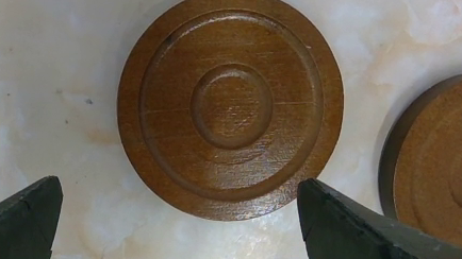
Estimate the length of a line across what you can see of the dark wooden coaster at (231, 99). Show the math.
Real size ≈ 10.8 cm
Edge pixels: (148, 185), (311, 23)
Size in the image = √((311 - 148)² + (185 - 23)²) = 230 px
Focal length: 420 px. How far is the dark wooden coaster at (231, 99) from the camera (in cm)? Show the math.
Distance from the camera = focal length × real size / size in the image = 420 × 10.8 / 230 = 19.7 cm
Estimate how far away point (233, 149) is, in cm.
20.1
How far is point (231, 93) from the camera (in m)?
0.199
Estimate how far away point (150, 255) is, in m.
0.210
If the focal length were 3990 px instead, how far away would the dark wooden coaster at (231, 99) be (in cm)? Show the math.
Distance from the camera = focal length × real size / size in the image = 3990 × 10.8 / 230 = 187.4 cm
